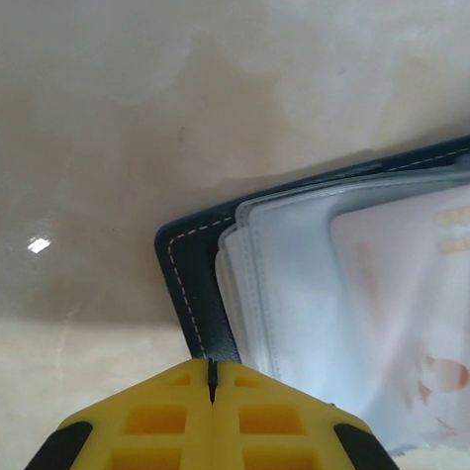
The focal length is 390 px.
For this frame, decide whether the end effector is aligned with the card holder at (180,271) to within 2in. Yes.
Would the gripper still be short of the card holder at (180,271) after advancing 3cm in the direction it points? No.
